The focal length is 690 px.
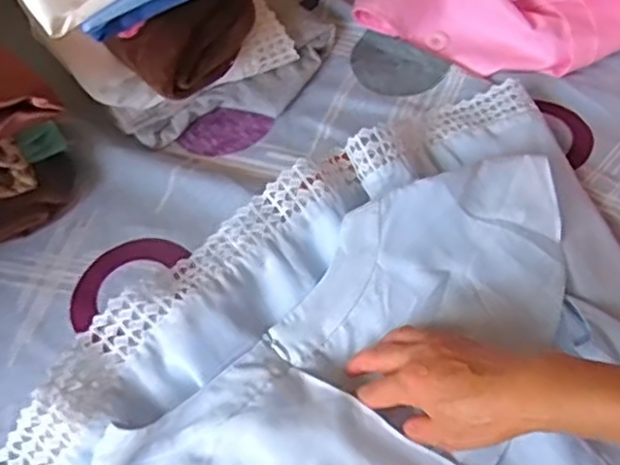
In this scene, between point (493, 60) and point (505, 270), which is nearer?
point (505, 270)

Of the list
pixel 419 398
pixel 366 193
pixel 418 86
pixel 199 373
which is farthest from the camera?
pixel 418 86

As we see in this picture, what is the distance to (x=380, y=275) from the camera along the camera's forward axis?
1.678ft

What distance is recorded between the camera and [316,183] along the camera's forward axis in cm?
53.7

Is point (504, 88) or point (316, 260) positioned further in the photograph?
point (504, 88)

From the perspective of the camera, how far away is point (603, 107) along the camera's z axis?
599 millimetres

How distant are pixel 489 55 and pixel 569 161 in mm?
138

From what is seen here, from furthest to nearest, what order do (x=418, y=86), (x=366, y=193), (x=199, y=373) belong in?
1. (x=418, y=86)
2. (x=366, y=193)
3. (x=199, y=373)

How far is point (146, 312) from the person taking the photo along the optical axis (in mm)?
497

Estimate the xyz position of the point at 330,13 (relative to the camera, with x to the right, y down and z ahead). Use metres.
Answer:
(0.021, -0.216, 0.665)

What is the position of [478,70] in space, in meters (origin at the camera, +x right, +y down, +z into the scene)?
(0.164, -0.157, 0.640)

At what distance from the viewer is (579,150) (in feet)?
1.91

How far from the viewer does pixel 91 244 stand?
56.7cm

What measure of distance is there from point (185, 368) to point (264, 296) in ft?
0.24

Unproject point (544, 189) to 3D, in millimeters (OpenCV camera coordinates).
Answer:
(185, -33, 520)

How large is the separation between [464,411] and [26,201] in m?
0.35

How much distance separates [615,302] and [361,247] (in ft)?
0.64

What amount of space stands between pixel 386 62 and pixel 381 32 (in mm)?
28

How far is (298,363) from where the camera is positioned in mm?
498

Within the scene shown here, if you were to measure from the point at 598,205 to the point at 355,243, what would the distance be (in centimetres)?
21.3

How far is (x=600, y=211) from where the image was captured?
54.7 cm

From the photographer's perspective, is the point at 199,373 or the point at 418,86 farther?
the point at 418,86

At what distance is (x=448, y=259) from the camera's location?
0.51 meters
